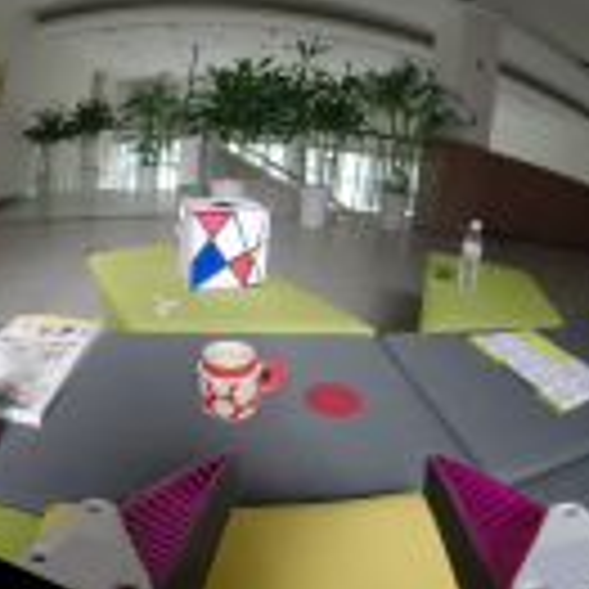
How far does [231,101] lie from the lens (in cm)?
329.4

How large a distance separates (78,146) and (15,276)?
5377 millimetres

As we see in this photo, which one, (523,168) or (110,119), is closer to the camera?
(523,168)

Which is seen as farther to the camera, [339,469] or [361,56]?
[361,56]

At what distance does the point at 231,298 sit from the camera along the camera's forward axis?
38.35 inches

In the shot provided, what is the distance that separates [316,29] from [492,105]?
3.19 meters

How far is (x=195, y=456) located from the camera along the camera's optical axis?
473mm

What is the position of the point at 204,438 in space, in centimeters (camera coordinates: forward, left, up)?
(50.8, 12.7, -19.5)

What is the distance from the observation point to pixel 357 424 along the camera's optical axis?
0.56 metres

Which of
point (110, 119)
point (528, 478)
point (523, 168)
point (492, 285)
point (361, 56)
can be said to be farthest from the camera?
point (361, 56)

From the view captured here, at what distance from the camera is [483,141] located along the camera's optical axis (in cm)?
424.4

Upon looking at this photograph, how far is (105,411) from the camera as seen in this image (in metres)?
0.53

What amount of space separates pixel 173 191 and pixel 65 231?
10.094 ft

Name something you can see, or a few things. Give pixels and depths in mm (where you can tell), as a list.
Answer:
- small clear bottle [469,249]
- grey tabletop [348,451]: 505 mm
- small red disc [334,397]: 626 mm

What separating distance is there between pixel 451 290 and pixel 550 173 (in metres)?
5.06

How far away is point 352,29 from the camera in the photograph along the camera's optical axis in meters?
5.11

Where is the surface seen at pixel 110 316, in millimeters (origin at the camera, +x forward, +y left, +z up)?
(1067, 544, -61)

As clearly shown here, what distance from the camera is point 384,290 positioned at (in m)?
2.52
